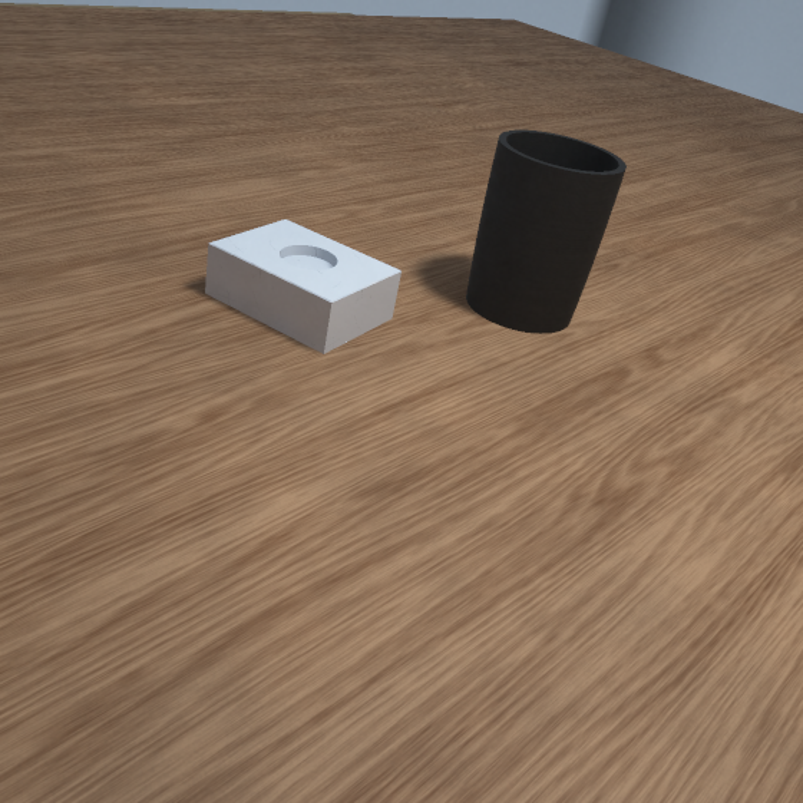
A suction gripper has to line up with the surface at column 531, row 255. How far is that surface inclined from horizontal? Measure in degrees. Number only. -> 88
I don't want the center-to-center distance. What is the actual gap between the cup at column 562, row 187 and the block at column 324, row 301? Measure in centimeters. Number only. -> 4.5
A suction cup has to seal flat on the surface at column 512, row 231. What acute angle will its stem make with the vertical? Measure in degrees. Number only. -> 89
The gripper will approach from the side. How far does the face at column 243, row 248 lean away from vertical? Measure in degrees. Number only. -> 89
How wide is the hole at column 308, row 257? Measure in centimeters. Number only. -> 2.6
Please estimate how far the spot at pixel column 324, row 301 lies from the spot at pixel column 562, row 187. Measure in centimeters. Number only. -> 11.5
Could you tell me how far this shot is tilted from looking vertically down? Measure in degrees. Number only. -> 58
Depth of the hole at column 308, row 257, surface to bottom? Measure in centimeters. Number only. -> 0.5
